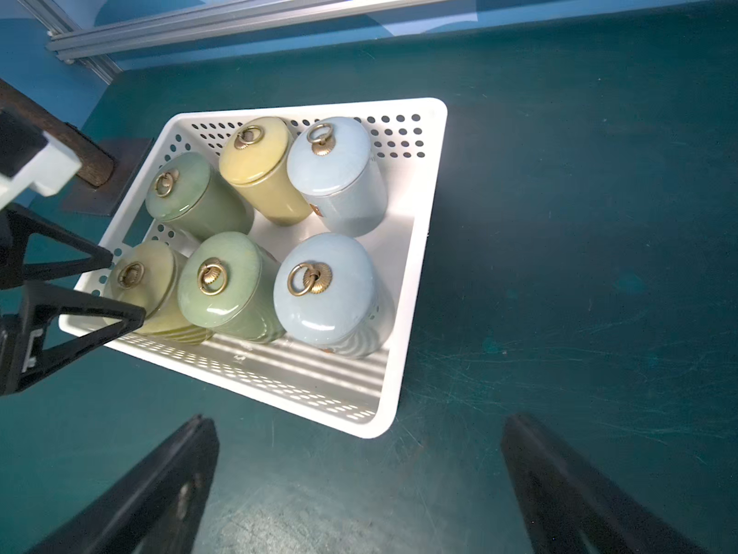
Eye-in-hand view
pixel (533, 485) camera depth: 3.4 in
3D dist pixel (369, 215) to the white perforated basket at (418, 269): 4.2 in
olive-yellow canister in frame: yes
